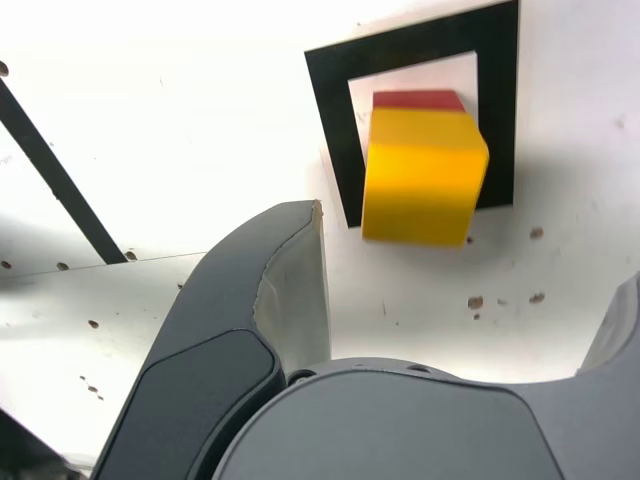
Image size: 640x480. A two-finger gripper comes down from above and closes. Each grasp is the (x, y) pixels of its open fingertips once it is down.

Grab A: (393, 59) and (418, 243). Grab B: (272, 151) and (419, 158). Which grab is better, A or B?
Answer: A

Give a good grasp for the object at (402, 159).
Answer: [[339, 160], [489, 169]]

